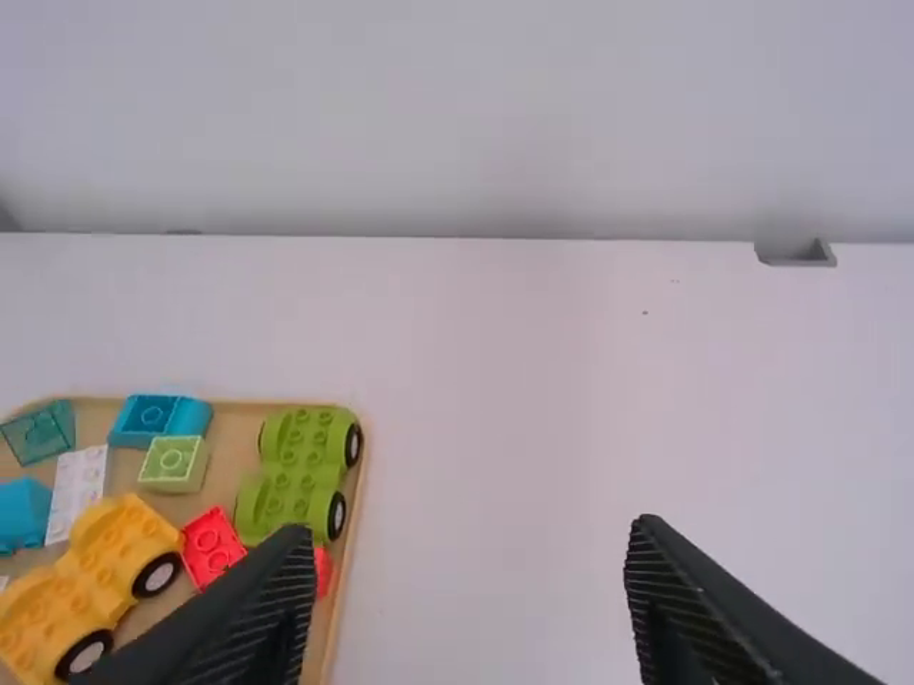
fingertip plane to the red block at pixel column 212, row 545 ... 0.172m
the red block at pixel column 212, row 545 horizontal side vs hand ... left
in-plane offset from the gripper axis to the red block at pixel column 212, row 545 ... 0.152m left, then 0.176m down
